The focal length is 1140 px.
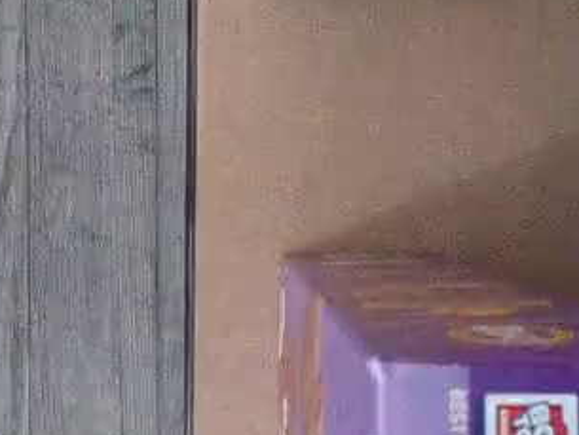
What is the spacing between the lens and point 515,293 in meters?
0.229

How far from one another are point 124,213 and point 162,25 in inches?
2.76

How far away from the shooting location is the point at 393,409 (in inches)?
6.08

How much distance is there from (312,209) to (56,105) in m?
0.118

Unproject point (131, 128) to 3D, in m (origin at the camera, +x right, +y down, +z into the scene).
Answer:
(-0.058, -0.033, 0.419)

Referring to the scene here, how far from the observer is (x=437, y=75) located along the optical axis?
0.355 metres

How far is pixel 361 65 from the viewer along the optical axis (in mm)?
353

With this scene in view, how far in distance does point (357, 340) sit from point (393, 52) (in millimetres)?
191

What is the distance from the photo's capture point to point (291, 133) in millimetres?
353

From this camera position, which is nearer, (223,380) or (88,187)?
(223,380)

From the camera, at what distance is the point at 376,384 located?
156mm

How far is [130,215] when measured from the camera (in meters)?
0.420

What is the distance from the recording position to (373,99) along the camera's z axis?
35.4 centimetres

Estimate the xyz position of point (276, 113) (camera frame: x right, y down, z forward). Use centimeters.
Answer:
(-0.4, -3.2, 35.3)

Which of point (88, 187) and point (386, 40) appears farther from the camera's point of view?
point (88, 187)

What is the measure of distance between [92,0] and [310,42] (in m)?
0.104

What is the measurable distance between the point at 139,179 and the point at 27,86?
5.3 cm

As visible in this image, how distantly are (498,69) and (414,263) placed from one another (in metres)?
0.078

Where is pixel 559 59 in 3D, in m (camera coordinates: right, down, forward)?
(0.083, -0.048, 0.356)

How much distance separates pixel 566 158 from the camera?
1.174 feet

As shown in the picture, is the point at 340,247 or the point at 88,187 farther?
the point at 88,187
